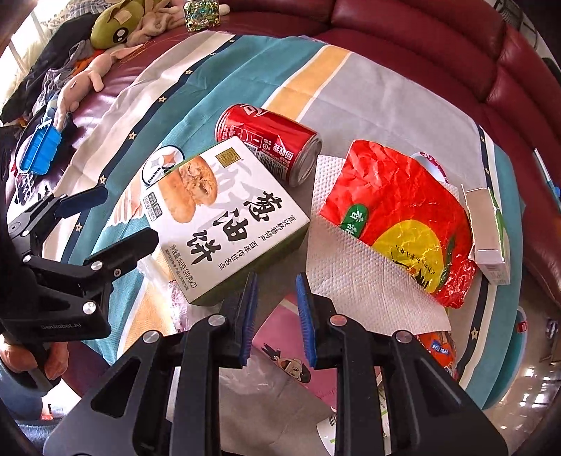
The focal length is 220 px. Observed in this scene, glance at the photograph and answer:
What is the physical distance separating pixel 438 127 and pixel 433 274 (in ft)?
0.94

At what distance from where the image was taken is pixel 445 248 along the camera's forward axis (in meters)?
0.13

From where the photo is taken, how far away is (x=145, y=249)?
114 millimetres

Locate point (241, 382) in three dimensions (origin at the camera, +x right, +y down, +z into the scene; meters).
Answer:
(-0.035, 0.142, 0.159)

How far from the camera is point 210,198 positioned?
0.469 feet

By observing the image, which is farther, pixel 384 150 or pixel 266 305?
pixel 266 305

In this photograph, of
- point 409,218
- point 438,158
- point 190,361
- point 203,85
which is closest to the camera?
point 190,361

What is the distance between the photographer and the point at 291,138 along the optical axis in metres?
0.17

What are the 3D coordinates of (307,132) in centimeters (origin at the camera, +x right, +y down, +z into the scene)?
(2.4, -8.4, 17.6)

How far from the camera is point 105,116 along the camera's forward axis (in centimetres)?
28.7

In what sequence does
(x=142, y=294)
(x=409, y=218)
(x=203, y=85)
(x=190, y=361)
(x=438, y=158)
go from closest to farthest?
(x=190, y=361) → (x=409, y=218) → (x=142, y=294) → (x=438, y=158) → (x=203, y=85)

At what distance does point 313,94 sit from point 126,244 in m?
0.30

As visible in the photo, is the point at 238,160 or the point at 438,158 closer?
the point at 238,160

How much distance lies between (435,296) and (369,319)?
0.06 m

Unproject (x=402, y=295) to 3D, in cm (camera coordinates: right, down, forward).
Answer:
(9.0, 5.0, 13.6)

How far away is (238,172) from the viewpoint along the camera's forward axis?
0.15 metres

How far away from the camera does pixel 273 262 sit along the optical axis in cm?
16.7

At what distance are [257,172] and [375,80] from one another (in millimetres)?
327

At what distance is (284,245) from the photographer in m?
0.15

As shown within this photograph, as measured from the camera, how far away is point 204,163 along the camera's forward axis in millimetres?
153

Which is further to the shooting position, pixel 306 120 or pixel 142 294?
pixel 306 120

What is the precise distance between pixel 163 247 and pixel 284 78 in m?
0.31
